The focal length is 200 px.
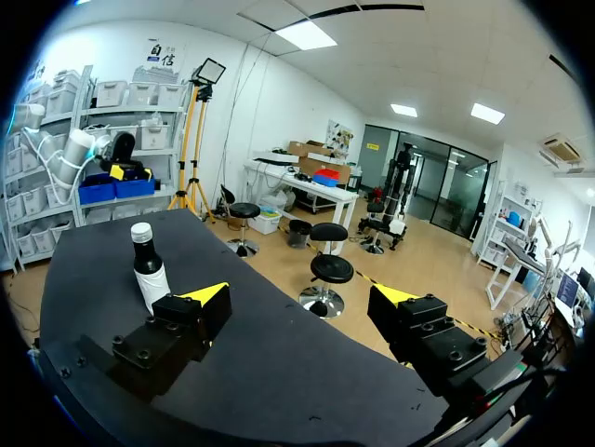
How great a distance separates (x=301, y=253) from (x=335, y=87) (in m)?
3.477

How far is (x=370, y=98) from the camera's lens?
349.9 cm

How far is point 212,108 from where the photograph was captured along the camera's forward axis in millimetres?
2051

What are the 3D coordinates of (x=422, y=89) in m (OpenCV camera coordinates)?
(1.969, -2.108, 2.214)

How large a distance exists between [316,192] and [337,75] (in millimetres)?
2537

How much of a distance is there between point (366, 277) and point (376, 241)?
41.59 inches

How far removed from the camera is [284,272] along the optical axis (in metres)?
1.824

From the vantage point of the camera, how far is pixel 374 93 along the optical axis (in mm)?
3162

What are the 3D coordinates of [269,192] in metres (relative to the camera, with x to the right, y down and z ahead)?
(-0.541, -0.452, 3.214)

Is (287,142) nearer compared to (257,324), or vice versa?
(257,324)

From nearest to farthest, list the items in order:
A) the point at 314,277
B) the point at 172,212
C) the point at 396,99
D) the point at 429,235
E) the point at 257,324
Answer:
the point at 257,324, the point at 172,212, the point at 314,277, the point at 396,99, the point at 429,235

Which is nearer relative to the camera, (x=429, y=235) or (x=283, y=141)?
(x=283, y=141)

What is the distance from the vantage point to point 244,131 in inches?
101.69

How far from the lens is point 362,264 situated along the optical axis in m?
2.229

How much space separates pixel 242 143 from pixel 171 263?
8.413ft

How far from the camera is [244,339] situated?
12.22 inches

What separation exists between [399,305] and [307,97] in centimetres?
393.3

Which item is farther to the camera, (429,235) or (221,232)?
(429,235)

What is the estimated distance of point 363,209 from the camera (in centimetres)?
449.1

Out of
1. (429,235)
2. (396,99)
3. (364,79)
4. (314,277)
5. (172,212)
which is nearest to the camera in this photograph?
(172,212)

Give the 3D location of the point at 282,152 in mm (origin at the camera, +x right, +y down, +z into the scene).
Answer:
(-269, -926, 2590)

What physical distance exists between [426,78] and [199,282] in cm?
328.6

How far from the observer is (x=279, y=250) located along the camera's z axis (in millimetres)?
2161
